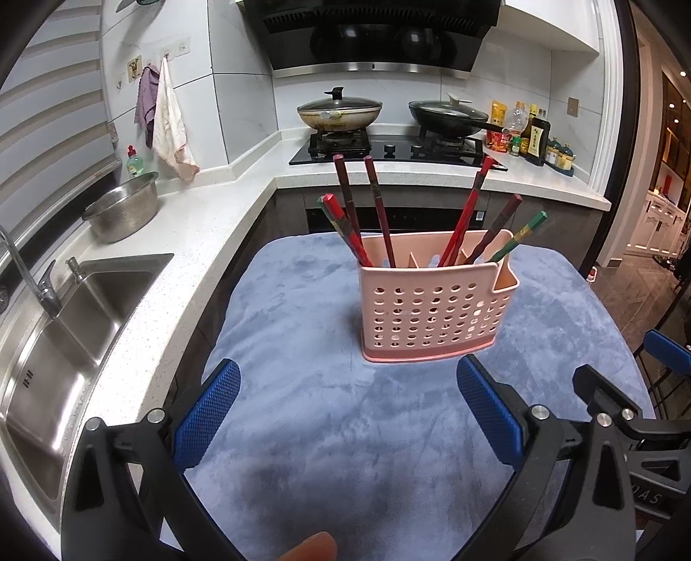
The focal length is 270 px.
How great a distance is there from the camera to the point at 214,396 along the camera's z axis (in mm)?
85

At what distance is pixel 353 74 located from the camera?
37.07 inches

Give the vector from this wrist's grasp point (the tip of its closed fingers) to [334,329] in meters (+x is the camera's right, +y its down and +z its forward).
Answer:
(-0.016, 0.034, 0.235)

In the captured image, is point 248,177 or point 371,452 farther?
point 248,177

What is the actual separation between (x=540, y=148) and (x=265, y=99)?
1.217 metres

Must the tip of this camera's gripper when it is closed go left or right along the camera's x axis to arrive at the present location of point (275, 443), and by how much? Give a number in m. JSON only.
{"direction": "left", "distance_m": 0.076}

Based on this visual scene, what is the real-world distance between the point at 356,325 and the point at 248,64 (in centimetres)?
99.6

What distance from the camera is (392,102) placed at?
3.375ft

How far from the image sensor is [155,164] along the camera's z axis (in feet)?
2.175

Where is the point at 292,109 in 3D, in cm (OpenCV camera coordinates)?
(-25.5, -81.7, 106.6)

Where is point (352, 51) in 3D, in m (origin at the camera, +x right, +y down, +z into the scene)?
(0.028, -0.945, 0.796)

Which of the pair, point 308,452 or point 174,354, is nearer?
point 308,452

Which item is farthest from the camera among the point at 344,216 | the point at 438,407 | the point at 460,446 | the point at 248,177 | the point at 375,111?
the point at 375,111

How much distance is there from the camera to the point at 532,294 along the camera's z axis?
14.64 inches

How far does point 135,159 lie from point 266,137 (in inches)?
22.46

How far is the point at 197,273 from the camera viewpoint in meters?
0.396

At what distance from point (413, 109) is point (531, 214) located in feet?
1.907

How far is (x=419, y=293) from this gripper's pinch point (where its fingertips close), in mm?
139

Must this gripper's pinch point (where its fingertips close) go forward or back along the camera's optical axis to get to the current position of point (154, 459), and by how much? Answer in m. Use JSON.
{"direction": "back", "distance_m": 0.086}

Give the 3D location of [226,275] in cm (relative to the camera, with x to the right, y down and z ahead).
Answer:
(-22.7, -0.9, 46.8)

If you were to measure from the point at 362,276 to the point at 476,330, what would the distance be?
6.52 inches

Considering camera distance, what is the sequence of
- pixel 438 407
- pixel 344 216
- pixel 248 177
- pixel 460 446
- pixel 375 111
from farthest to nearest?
pixel 375 111 → pixel 248 177 → pixel 438 407 → pixel 460 446 → pixel 344 216

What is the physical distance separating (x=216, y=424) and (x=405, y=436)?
22.5cm

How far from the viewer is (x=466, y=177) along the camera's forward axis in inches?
27.31

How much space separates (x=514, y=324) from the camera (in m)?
0.333

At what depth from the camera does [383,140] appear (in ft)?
3.256

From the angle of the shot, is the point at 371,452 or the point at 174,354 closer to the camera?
the point at 371,452
